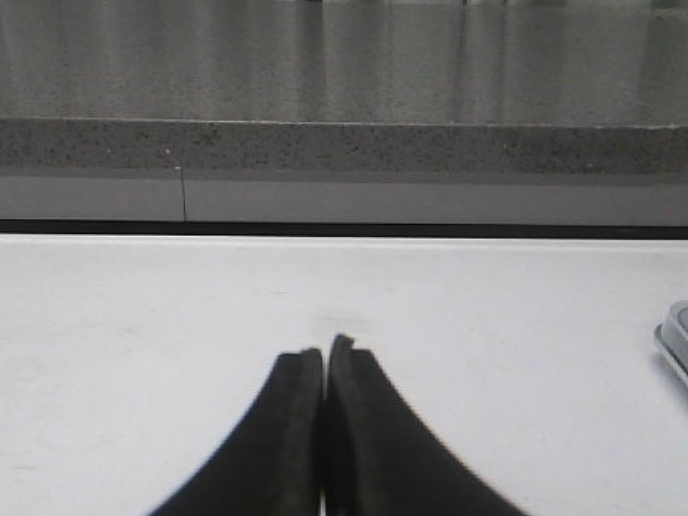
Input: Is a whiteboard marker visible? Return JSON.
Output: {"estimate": false}
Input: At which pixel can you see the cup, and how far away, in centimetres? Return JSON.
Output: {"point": null, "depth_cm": null}
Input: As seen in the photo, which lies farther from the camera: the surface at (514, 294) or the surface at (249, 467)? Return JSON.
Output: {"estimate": "surface at (514, 294)"}
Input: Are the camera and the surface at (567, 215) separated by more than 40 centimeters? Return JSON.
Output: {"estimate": true}
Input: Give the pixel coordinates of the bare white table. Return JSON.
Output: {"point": [70, 398]}
